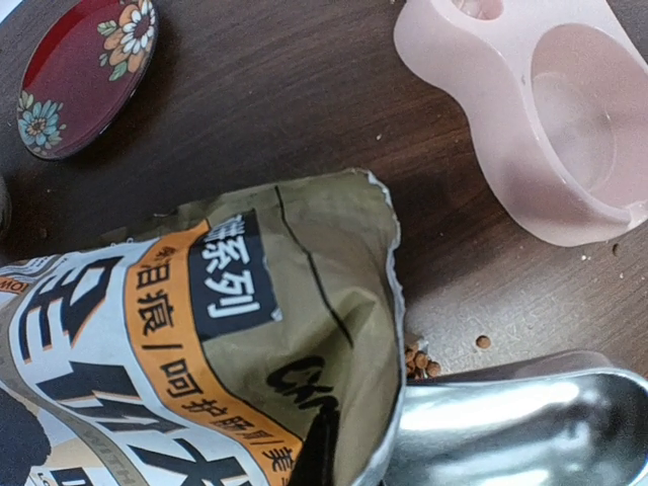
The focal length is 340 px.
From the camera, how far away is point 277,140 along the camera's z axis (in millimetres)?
205

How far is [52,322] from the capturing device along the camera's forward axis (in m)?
0.077

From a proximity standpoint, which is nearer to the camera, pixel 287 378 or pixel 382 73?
pixel 287 378

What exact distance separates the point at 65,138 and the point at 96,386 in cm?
22.9

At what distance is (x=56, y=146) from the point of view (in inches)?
7.82

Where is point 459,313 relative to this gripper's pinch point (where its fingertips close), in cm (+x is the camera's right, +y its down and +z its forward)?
(7.8, -1.5, 11.0)

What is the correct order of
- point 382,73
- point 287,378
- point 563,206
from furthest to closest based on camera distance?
point 382,73
point 563,206
point 287,378

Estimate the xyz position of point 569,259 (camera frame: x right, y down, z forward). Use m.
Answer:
(0.164, 0.004, 0.198)

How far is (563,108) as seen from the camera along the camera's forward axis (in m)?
0.192

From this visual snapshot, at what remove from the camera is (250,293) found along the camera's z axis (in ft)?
0.250

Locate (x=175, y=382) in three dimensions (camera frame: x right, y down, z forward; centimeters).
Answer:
(-3.8, 3.1, 7.3)

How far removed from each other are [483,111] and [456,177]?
0.045 metres

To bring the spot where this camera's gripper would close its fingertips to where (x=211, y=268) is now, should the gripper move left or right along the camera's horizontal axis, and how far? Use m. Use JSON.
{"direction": "left", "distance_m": 0.031}

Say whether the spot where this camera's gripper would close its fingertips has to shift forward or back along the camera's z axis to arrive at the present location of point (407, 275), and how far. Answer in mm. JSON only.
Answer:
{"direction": "forward", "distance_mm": 110}

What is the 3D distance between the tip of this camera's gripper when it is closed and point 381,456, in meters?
0.030

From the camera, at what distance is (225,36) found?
204 millimetres

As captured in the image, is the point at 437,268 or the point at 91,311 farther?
the point at 437,268

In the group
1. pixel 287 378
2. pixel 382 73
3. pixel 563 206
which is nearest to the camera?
pixel 287 378

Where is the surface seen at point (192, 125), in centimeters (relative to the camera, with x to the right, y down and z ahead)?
(-9.5, -8.7, 20.7)

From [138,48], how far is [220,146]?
114 millimetres

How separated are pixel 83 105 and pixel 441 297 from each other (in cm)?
30.2

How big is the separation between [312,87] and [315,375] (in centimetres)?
18.6

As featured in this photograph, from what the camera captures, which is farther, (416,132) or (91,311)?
(416,132)

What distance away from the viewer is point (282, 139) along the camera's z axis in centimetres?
20.5

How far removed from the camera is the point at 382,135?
20.2 cm

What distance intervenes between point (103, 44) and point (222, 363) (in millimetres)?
287

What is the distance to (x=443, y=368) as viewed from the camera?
204mm
